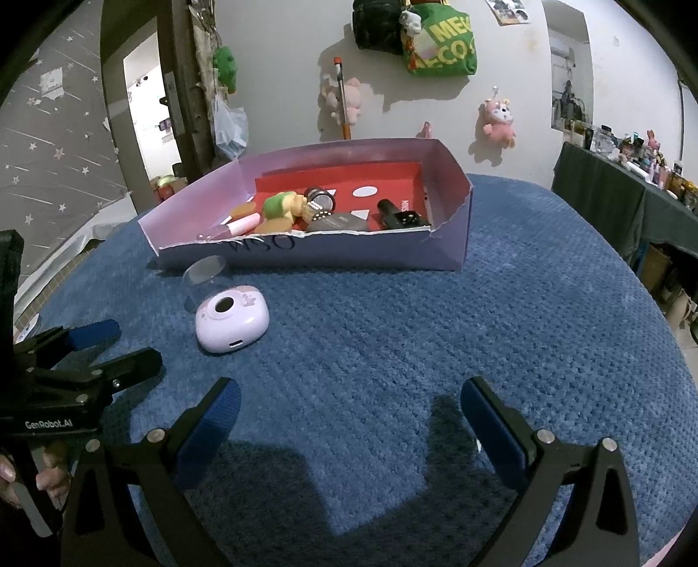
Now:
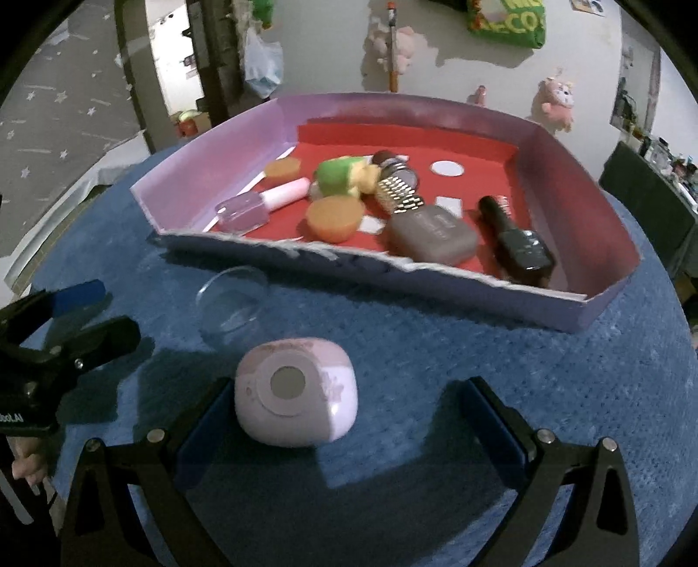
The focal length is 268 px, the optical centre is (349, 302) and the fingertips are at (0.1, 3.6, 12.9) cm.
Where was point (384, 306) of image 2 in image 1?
[301, 274]
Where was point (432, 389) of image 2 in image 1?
[327, 310]
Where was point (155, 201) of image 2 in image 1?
[154, 233]
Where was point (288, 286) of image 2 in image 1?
[243, 274]
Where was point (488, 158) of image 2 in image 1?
[400, 177]
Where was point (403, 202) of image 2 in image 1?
[317, 214]
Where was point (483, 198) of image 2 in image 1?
[379, 201]
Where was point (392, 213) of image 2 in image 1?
[309, 222]
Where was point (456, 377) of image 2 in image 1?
[344, 302]
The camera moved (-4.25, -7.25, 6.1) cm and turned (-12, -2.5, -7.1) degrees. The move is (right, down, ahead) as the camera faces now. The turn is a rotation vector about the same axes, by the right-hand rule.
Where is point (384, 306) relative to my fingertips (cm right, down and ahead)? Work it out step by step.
Same point in image 1: (301, 274)
Lens distortion: small
Without the rotation = (301, 274) rotated by (12, 2.5, 7.1) degrees = (319, 210)
Disparity in y = 210 − 306 = -96 px
Pixels from centre = 210 − 302 = -92 px
Depth = (focal length × move down − pixels from centre × move ahead) ÷ disparity = (268 × (-7.25) − (-92) × 6.1) ÷ (-96) = (-1943 − (-561.2)) ÷ (-96) = -1381.8 ÷ (-96) = 14.4 cm
Right of the camera = (x − centre x) × depth ÷ focal length = (384 − 349) × 14.4 ÷ 268 = 1.9 cm
Down from the camera = (y − centre y) × depth ÷ focal length = (306 − 302) × 14.4 ÷ 268 = 0.2 cm
From the fingertips = (right, down, depth) − fingertips = (1.9, 0.2, 14.4) − (0.1, 3.6, 12.9) = (1.8, -3.4, 1.5) cm
Between the fingers? no
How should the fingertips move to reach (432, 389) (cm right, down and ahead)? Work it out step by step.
Same point in image 1: (327, 310)
Lens distortion: small
Without the rotation = (327, 310) rotated by (12, 2.5, 7.1) degrees = (341, 251)
Disparity in y = 251 − 389 = -138 px
Pixels from centre = 251 − 302 = -51 px
Depth = (focal length × move down − pixels from centre × move ahead) ÷ disparity = (268 × (-7.25) − (-51) × 6.1) ÷ (-138) = (-1943 − (-311.1)) ÷ (-138) = -1631.9 ÷ (-138) = 11.8 cm
Right of the camera ≈ 3.9 cm
Down from the camera ≈ 4.1 cm
From the fingertips = (right, down, depth) − fingertips = (3.9, 4.1, 11.8) − (0.1, 3.6, 12.9) = (3.8, 0.5, -1.1) cm
Between the fingers? maybe
